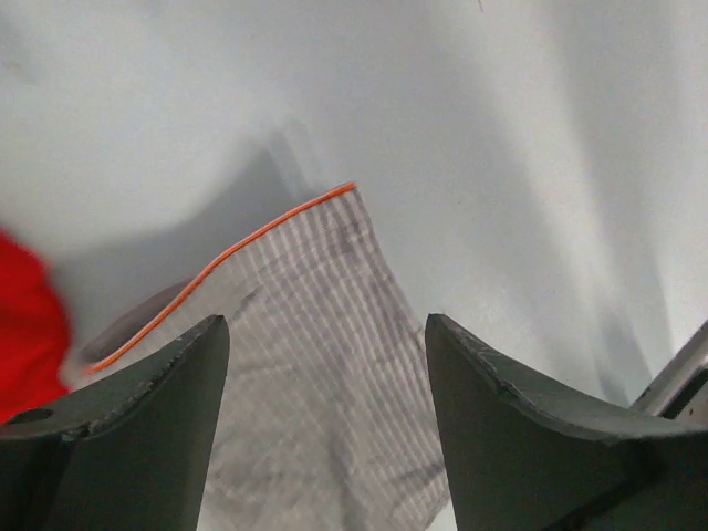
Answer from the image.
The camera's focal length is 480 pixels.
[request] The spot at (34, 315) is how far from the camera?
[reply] Looks like 19.0 centimeters.
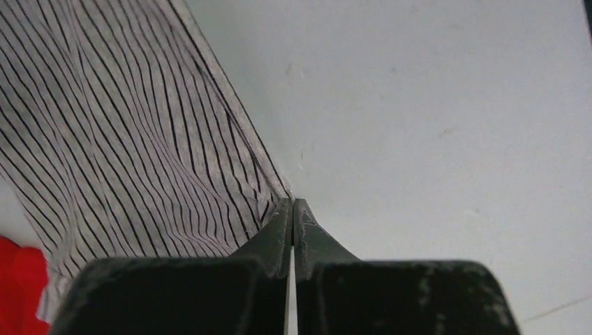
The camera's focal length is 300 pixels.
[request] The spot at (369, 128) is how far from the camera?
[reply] Looks like 13.0 centimeters.
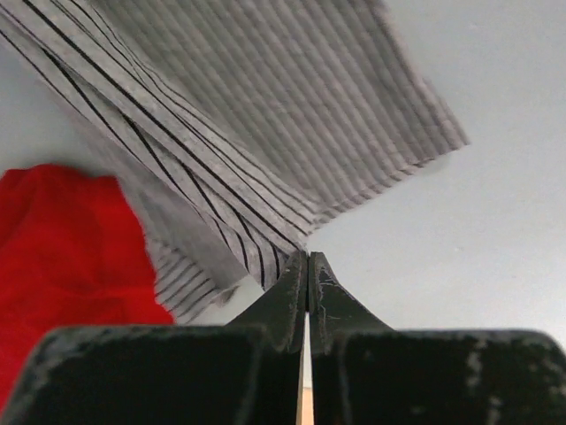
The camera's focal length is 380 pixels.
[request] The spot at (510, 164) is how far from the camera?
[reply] Looks like 18.4 centimeters.
